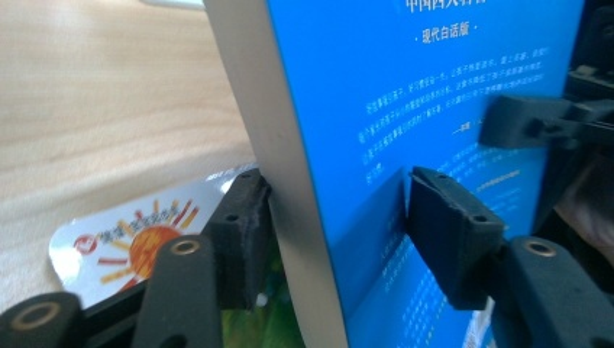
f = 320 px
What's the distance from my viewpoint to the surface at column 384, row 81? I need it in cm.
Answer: Roughly 8.1 cm.
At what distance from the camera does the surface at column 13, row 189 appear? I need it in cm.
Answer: Looks like 11.6 cm.
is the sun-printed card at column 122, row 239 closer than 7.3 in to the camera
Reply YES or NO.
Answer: YES
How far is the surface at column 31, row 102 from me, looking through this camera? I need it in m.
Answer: Depth: 0.134 m.
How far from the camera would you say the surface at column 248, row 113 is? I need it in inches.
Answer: It's 3.2 in away.
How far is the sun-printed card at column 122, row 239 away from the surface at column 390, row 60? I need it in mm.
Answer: approx 114 mm
